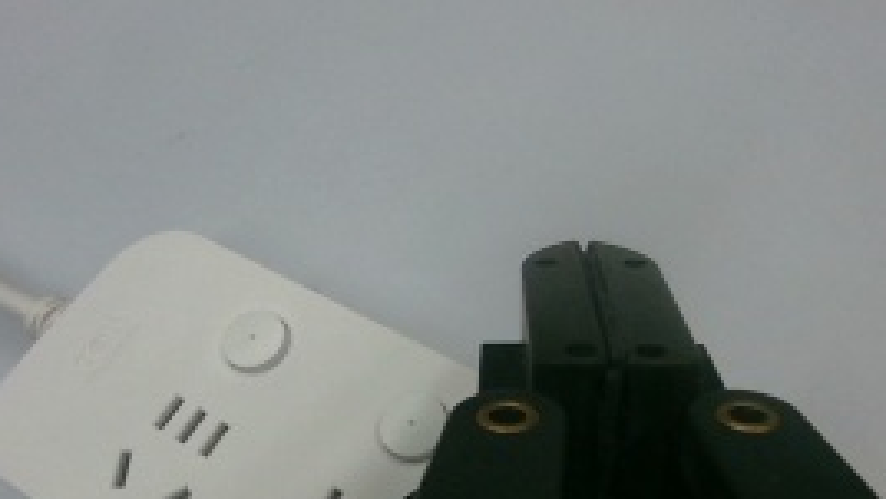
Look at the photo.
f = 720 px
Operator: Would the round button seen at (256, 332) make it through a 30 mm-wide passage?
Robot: Yes
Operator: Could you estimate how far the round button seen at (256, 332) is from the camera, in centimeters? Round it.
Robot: 16 cm
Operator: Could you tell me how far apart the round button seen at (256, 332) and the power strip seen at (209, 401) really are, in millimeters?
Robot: 18 mm
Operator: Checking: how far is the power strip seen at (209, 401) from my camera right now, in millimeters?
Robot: 154 mm
